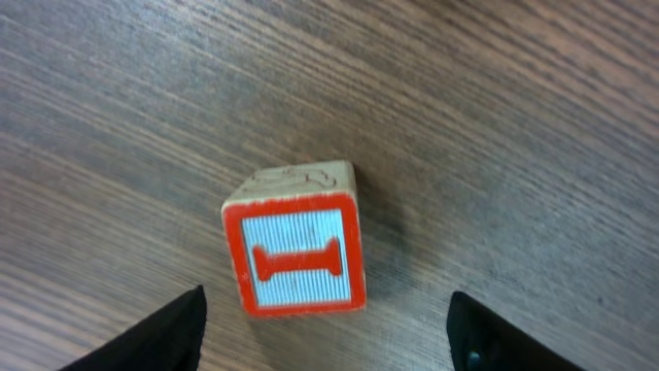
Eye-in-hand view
### Fingertips to the red-faced cube near 289,211, what's the distance, in centimetres? Return JSON.
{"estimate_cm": 3.8}

